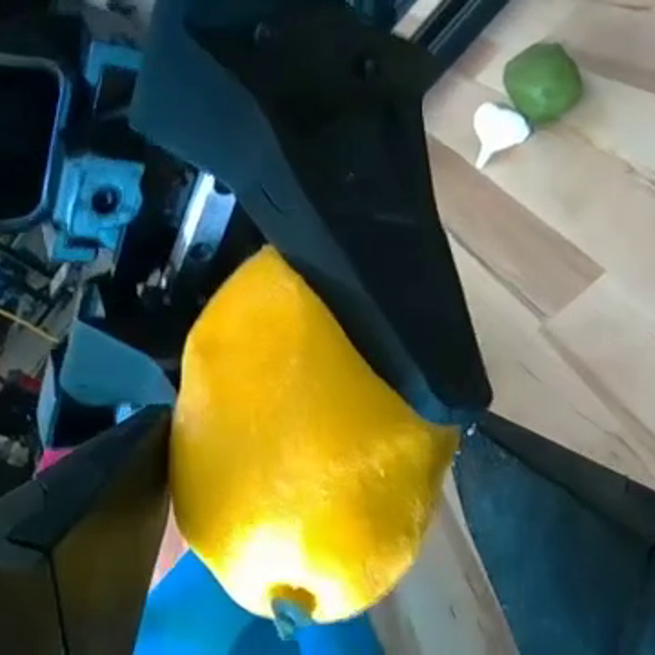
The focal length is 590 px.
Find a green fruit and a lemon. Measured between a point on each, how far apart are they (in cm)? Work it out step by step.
Green fruit: at (543, 75), depth ≈ 35.9 cm
Lemon: at (308, 461), depth ≈ 7.6 cm
Gap across the image ≈ 24.0 cm
Depth gap = 35.9 − 7.6 = 28.3 cm
Total distance = √(gap across the image² + depth gap²) = √(24.0² + 28.3²) = 37.1 cm
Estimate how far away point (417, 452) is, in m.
0.078
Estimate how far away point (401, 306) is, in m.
0.083
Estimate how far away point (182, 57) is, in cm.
9.6
